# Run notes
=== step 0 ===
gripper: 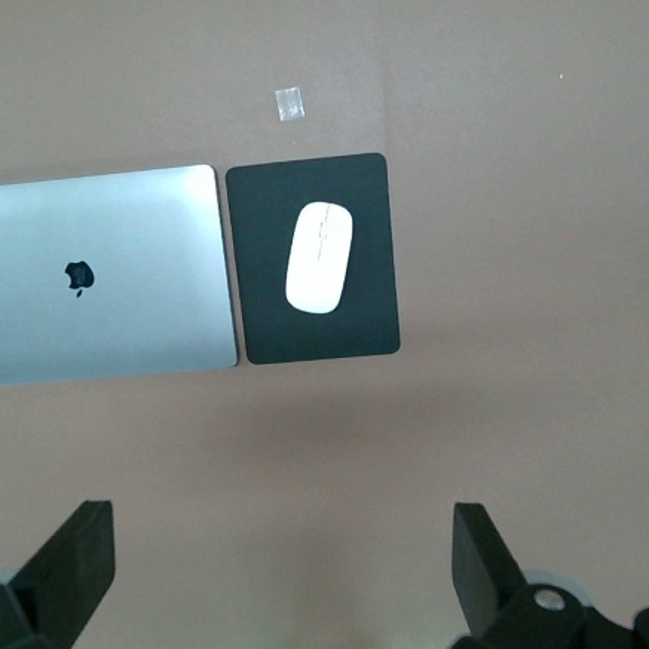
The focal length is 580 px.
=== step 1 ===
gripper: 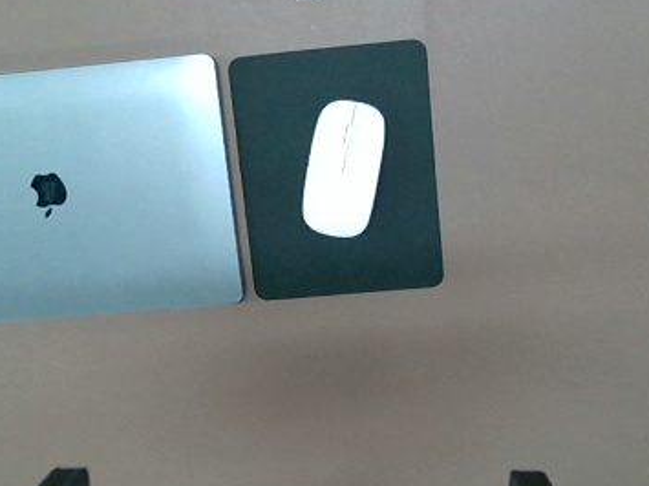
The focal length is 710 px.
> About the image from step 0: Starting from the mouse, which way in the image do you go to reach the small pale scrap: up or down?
up
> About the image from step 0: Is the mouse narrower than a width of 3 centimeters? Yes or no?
No.
